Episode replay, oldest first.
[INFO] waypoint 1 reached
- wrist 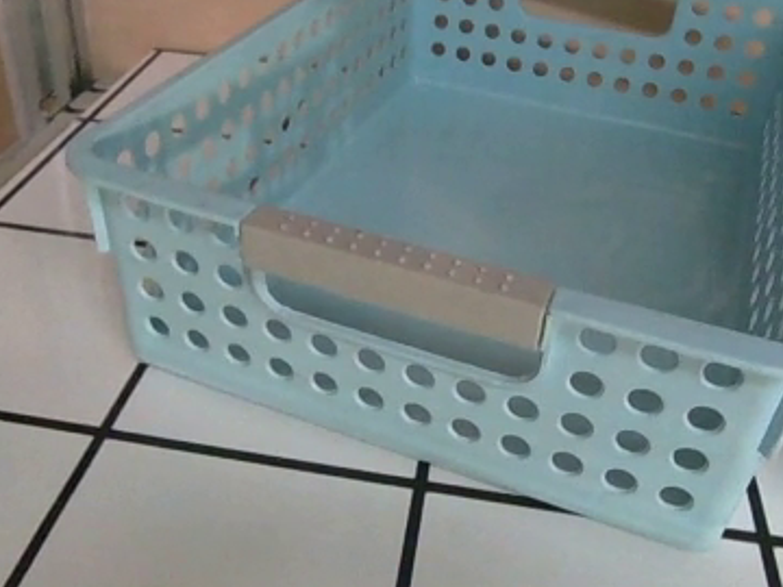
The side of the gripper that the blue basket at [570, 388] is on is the right.
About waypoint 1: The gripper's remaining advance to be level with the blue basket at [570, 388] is 10.4 cm.
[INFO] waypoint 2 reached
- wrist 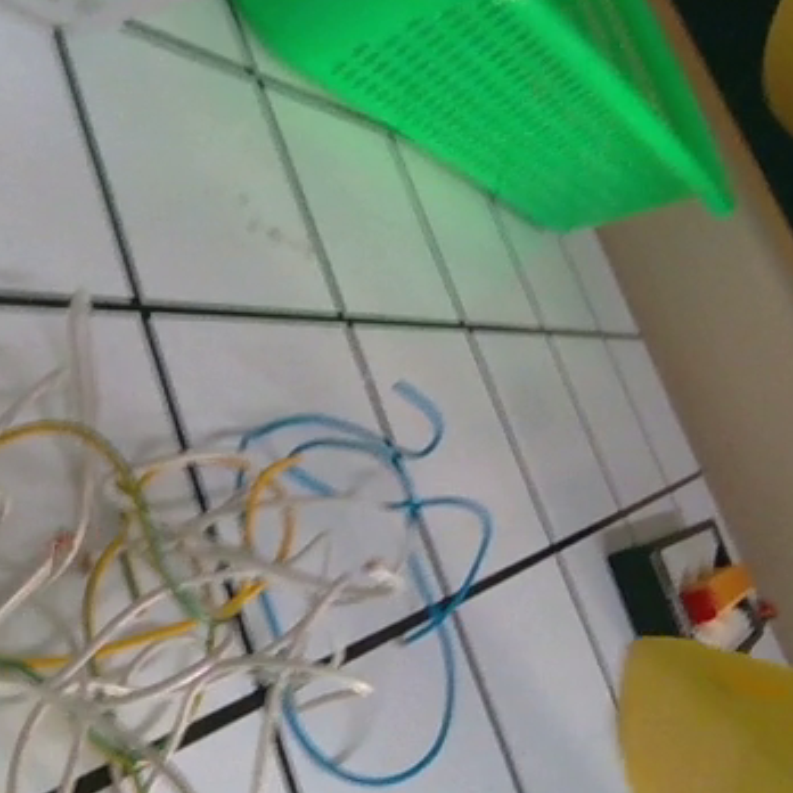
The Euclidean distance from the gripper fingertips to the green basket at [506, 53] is 30.2 cm.
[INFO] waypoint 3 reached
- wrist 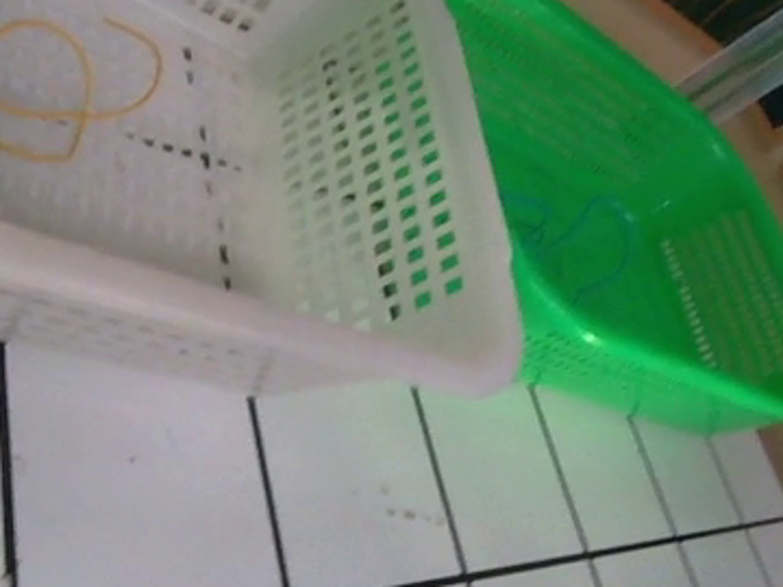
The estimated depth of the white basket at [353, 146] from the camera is 38.7 cm.
